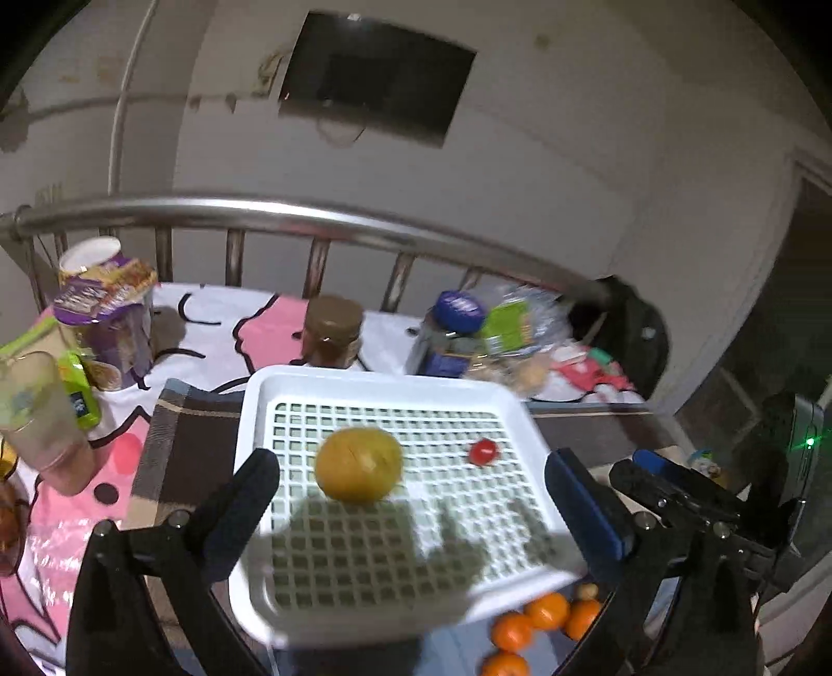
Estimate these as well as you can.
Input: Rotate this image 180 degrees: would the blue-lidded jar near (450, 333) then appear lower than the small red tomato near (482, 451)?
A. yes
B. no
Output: A
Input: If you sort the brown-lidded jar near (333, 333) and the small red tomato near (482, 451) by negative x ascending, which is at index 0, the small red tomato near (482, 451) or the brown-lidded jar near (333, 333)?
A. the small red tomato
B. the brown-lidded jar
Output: A
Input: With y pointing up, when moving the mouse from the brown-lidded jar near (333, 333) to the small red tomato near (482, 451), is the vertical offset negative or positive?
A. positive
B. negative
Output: B
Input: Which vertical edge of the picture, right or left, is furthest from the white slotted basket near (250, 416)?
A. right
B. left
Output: A
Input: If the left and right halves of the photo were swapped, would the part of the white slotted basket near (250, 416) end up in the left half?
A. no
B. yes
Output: A
